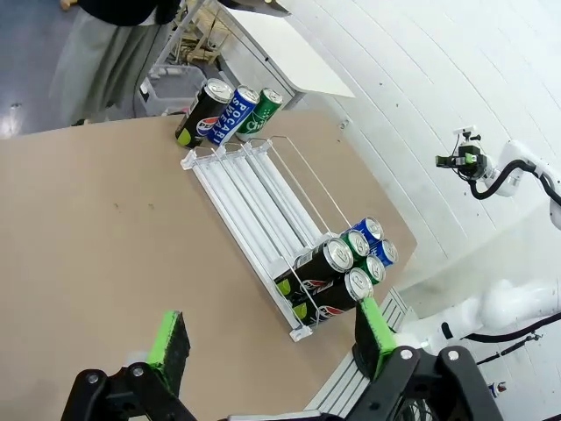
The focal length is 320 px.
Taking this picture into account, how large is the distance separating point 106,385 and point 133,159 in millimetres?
473

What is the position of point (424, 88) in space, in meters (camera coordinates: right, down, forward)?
(0.900, -0.779, 1.726)

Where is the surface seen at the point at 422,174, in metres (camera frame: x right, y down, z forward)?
(0.904, -0.253, 1.869)

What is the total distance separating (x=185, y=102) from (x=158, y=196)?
1.594 meters

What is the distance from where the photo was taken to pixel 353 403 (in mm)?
691

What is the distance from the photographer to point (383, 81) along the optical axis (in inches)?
73.90

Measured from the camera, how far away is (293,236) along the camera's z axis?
63.9 centimetres

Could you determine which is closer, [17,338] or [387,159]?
[17,338]

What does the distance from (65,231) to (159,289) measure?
156mm

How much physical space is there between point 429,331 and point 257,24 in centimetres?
143.4

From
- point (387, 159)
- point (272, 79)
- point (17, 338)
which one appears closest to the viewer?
point (17, 338)

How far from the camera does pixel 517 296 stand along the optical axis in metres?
0.671

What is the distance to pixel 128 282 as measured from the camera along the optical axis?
0.392 meters

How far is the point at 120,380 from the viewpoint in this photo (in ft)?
0.326

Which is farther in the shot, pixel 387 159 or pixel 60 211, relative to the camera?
pixel 387 159

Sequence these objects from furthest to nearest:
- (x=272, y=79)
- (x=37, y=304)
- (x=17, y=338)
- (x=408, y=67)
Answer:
(x=272, y=79) → (x=408, y=67) → (x=37, y=304) → (x=17, y=338)

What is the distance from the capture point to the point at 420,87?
1741 mm

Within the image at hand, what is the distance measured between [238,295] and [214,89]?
0.347m

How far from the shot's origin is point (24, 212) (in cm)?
33.4

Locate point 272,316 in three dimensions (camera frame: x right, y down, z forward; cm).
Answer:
(-1.2, 17.1, 51.4)

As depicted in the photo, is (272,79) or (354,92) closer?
(354,92)

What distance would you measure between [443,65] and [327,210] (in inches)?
59.26

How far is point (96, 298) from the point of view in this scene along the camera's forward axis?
35.2cm
